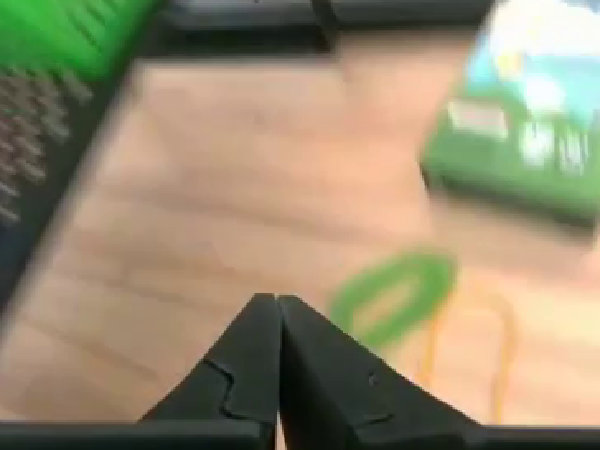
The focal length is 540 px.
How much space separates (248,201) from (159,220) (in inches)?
2.34

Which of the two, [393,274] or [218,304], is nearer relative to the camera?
[393,274]

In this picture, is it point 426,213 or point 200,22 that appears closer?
point 426,213

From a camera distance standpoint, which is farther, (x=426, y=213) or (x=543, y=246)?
(x=426, y=213)

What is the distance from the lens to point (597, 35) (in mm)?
247

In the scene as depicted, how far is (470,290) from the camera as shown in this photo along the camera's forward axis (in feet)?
0.789

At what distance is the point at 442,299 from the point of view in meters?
0.241

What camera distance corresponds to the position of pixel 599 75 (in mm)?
237

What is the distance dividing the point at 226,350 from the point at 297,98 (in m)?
0.269

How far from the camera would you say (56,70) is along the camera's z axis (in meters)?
0.171

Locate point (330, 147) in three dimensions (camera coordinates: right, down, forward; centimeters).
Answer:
(1.6, -4.3, 30.2)

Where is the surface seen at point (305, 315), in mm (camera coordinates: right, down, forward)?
(1, 16, 94)

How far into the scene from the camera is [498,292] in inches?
9.31

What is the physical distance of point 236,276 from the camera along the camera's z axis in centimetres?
28.3

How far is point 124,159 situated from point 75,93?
0.190 meters

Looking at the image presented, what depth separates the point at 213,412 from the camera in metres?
0.060

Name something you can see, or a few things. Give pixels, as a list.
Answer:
- tan rubber band [480, 346]

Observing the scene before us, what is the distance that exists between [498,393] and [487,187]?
8.2 centimetres
